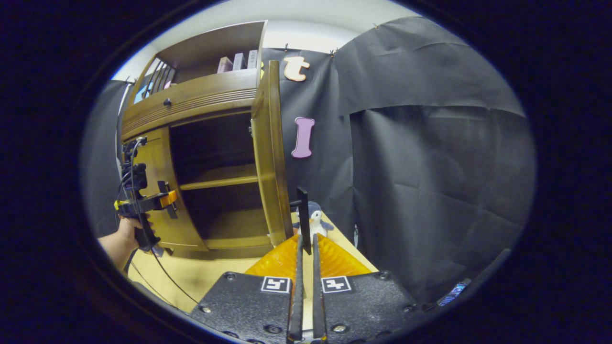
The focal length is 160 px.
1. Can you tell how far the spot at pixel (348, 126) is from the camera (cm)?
about 104.1 cm
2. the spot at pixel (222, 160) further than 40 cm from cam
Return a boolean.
true
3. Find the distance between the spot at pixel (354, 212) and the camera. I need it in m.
about 1.172 m
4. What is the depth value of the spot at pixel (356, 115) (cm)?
about 87.8 cm
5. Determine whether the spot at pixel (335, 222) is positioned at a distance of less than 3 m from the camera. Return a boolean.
true
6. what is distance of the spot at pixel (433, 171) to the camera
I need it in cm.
about 44.1 cm
